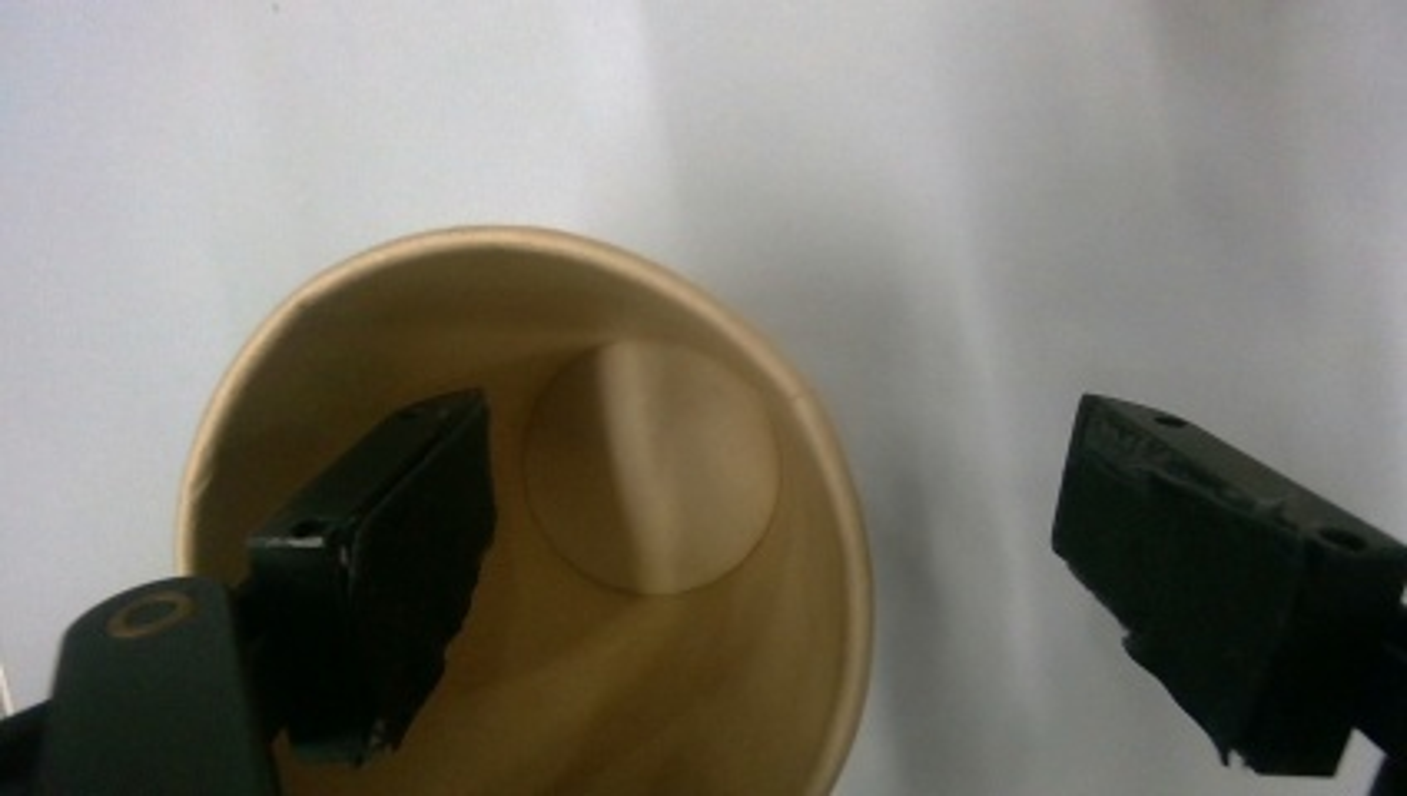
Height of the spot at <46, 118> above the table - 0.0 cm
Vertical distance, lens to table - 14.7 cm
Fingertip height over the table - 3.6 cm
